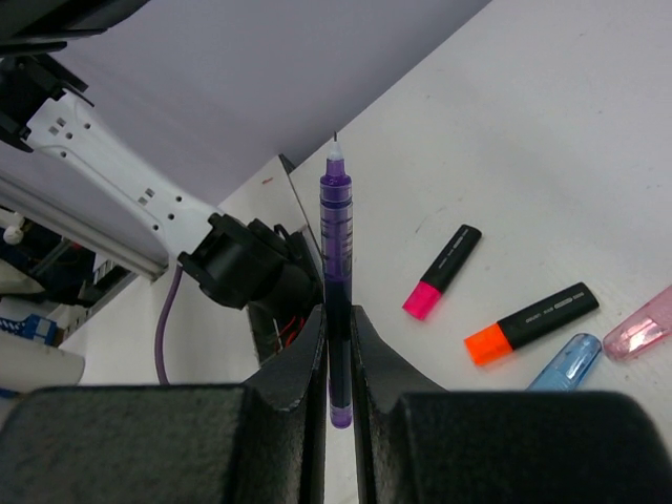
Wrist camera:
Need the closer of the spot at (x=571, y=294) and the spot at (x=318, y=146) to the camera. The spot at (x=571, y=294)
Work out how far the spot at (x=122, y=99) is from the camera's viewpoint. Approximately 559 millimetres
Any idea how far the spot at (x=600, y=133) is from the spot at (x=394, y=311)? Approximately 259 millimetres
